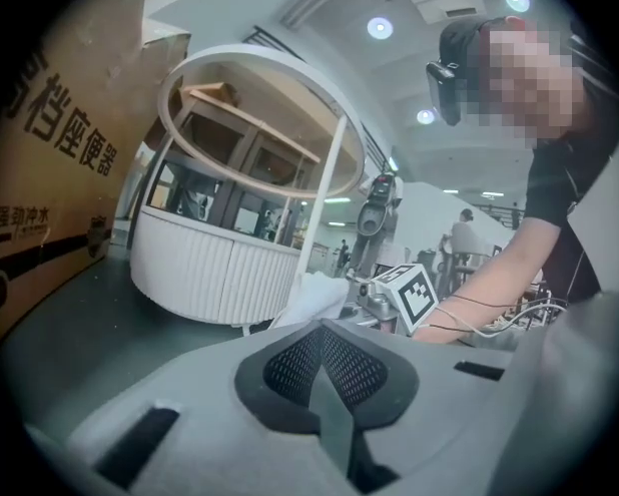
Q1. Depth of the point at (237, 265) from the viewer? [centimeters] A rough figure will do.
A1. 21

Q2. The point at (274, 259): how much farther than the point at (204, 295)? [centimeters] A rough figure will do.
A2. 6

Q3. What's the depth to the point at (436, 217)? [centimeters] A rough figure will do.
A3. 376

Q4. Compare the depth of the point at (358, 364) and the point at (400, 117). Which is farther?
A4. point at (400, 117)

